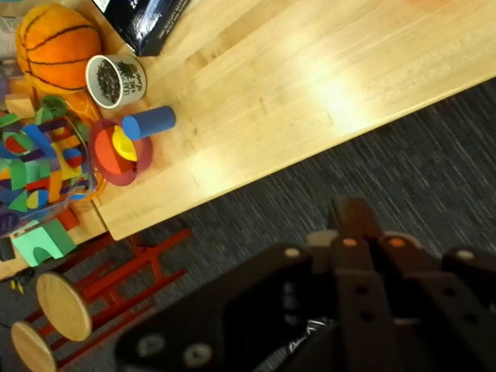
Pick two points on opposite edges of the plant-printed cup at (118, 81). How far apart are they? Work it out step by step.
Real size ≈ 9.9 cm
Edge pixels: (86, 83), (146, 80)
Size in the image = sqrt((146 - 86)^2 + (83 - 80)^2) = 60 px
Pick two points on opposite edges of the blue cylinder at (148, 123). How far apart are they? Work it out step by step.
Real size ≈ 8.4 cm
Edge pixels: (123, 130), (175, 116)
Size in the image = sqrt((175 - 123)^2 + (130 - 116)^2) = 54 px
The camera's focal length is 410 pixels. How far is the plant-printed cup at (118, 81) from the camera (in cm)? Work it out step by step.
Distance from the camera = focal length * real size / size in the image = 410 * 9.9 / 60 = 67.7 cm
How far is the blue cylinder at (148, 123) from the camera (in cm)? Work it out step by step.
Distance from the camera = focal length * real size / size in the image = 410 * 8.4 / 54 = 63.8 cm
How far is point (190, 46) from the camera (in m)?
0.60
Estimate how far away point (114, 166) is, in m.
0.70
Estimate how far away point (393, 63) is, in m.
0.47
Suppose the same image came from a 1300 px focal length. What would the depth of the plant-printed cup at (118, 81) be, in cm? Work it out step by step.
Distance from the camera = focal length * real size / size in the image = 1300 * 9.9 / 60 = 214.5 cm
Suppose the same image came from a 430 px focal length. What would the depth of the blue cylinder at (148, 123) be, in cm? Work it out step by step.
Distance from the camera = focal length * real size / size in the image = 430 * 8.4 / 54 = 66.9 cm
